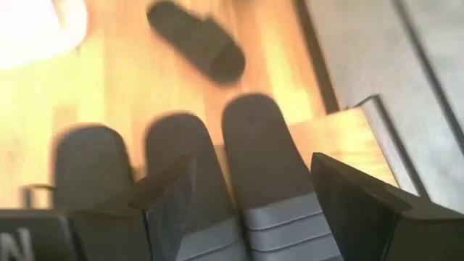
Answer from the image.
**What advance is still needed to bring the fingertips level with the black slide near (196, 35), in centimeters? Round it. Answer in JSON.**
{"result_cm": 38}

**Move the end effector until it points at the black slide near (196, 35) — how far in each direction, sideways and vertical, in centimeters? Round it. Answer in JSON. Count right and down as positive.**
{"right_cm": -8, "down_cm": -7}

